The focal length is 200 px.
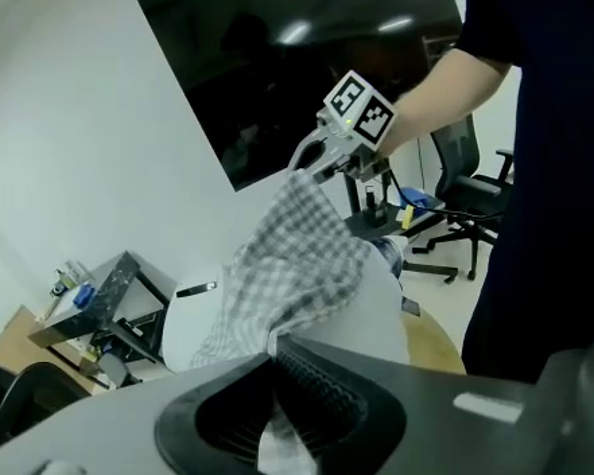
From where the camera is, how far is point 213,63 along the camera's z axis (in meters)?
0.437

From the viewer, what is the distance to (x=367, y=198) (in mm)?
877

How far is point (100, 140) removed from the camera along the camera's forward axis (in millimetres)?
714

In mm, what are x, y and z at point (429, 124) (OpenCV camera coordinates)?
(196, -164, 255)

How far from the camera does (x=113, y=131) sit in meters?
0.721

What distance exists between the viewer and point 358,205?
993mm

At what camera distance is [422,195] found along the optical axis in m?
0.876

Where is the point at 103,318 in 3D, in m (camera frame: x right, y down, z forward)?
(-0.941, 0.399, 0.694)

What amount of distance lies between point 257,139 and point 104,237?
1200 millimetres

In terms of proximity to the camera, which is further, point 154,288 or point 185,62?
point 154,288

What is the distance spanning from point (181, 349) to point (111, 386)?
1.301m

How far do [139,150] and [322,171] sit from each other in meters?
1.038

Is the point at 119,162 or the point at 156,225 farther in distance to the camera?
the point at 156,225

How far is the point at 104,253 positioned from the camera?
1.008 meters

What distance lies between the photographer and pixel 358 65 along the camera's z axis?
53.6 centimetres

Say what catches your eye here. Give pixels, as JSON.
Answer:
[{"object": "cloth", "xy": [288, 264]}]

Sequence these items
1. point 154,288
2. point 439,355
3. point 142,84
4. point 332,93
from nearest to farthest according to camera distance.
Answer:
point 332,93 < point 439,355 < point 142,84 < point 154,288

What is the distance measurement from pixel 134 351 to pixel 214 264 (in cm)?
82.2
